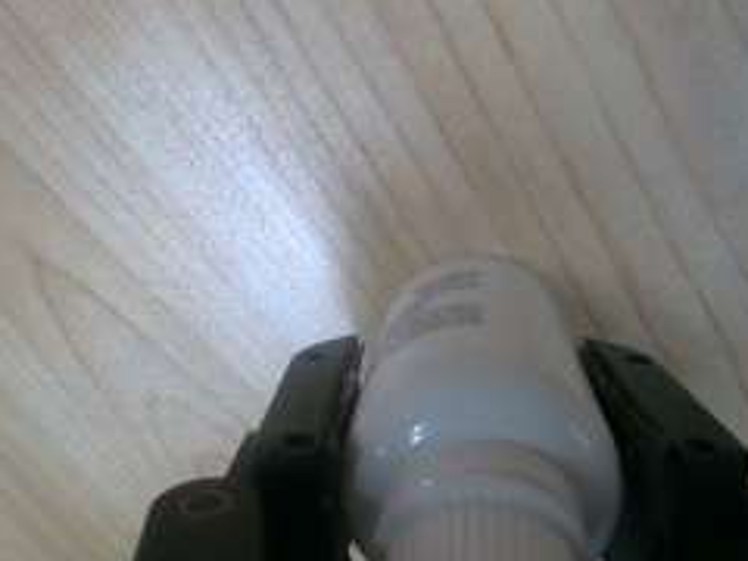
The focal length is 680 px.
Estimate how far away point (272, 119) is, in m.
0.106
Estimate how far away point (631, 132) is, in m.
0.102
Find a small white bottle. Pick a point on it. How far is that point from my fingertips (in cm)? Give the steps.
Where the fingertips would meet: pixel (454, 416), depth: about 11.2 cm
Small white bottle: pixel (481, 453), depth: about 7.1 cm
Ahead = object depth - fingertip depth = 7.1 - 11.2 = -4.1 cm
Right of the fingertips: about 0.0 cm
Down from the fingertips: about 0.1 cm
Straight-line distance = sqrt(ahead^2 + right^2 + down^2) = sqrt((-4.1)^2 + 0.0^2 + 0.1^2) = 4.1 cm
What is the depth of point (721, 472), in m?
0.073
